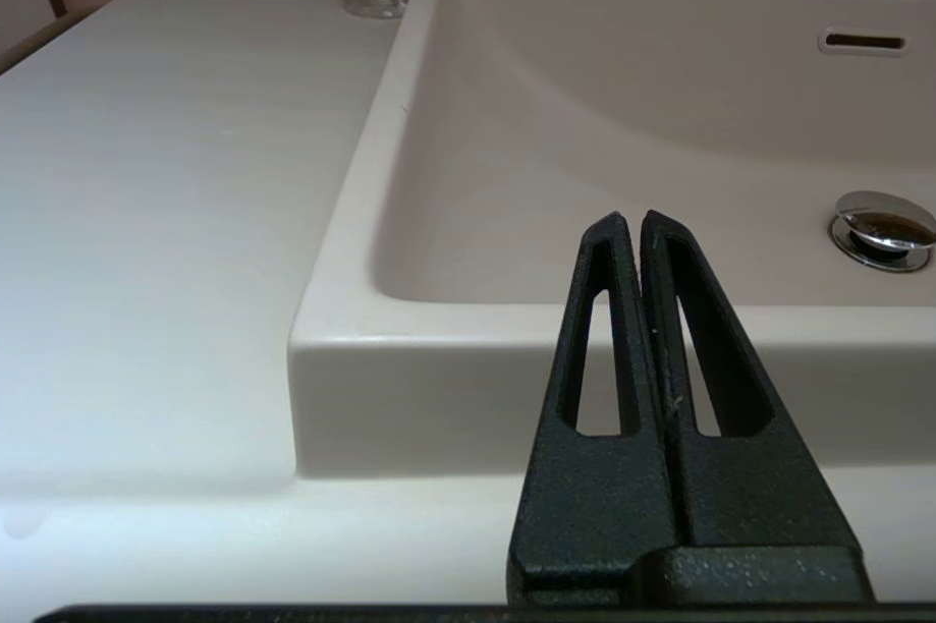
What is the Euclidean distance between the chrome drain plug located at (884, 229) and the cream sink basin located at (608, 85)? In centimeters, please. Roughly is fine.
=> 20 cm
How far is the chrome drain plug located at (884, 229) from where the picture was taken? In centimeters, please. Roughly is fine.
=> 41 cm
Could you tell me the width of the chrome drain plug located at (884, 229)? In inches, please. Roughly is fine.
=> 2 in
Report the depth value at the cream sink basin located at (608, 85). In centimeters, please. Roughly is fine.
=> 45 cm
